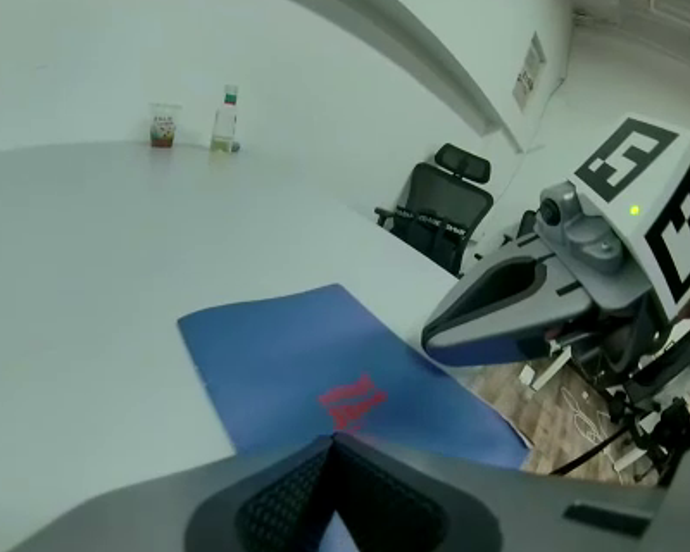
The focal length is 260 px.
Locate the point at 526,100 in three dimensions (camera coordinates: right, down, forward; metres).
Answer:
(1.415, -1.396, 1.663)

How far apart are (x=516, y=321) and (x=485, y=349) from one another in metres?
0.026

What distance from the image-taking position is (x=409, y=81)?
1.149 meters

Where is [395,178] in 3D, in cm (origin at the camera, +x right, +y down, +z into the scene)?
(29.8, -57.3, 150.2)

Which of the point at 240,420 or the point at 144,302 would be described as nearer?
the point at 240,420

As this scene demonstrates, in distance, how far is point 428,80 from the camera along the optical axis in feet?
3.967

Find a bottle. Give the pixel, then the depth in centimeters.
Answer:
(225, 123), 66.9 centimeters

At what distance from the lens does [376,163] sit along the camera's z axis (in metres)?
1.340

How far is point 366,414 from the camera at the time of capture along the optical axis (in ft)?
0.476

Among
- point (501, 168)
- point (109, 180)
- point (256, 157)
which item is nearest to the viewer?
point (109, 180)

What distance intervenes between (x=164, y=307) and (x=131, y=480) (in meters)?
0.118

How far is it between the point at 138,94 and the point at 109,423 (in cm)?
91.5

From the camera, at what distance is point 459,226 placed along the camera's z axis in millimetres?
1346

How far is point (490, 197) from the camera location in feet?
4.861

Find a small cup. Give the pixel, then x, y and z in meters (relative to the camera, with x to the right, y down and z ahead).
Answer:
(163, 128), at (-0.490, -0.423, 0.590)

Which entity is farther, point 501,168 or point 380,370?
point 501,168

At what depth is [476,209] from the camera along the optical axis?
1.496 meters

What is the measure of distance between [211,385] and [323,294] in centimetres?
13.4

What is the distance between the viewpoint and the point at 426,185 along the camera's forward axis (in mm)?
1543
